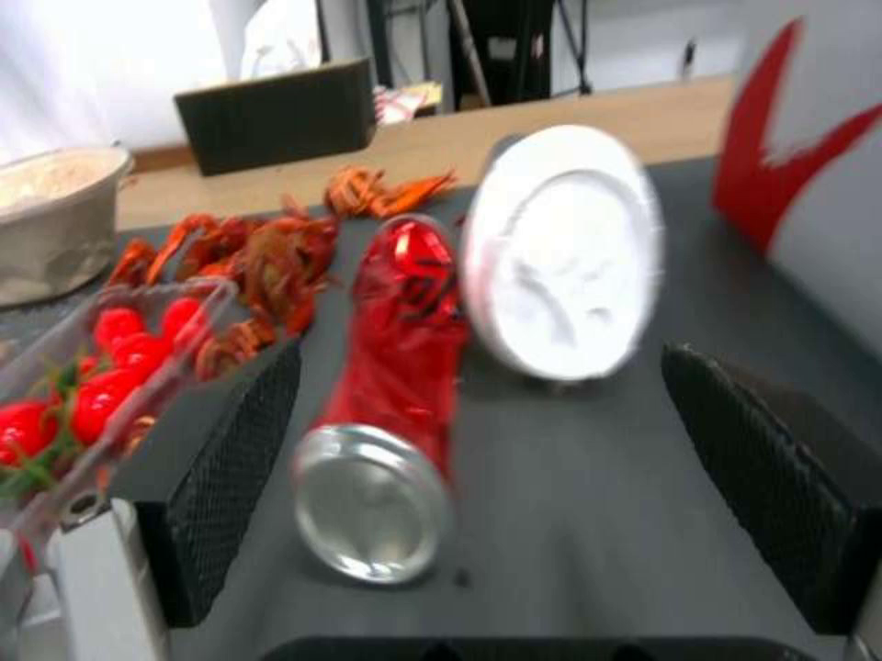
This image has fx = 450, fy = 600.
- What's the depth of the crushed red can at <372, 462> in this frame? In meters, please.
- About 0.136 m.
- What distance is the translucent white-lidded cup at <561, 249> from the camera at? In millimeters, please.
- Somewhere near 192 mm.
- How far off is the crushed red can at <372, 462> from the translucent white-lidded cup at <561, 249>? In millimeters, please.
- Estimated: 108 mm.
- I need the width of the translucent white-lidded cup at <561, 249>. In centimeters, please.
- 8.9 cm wide.
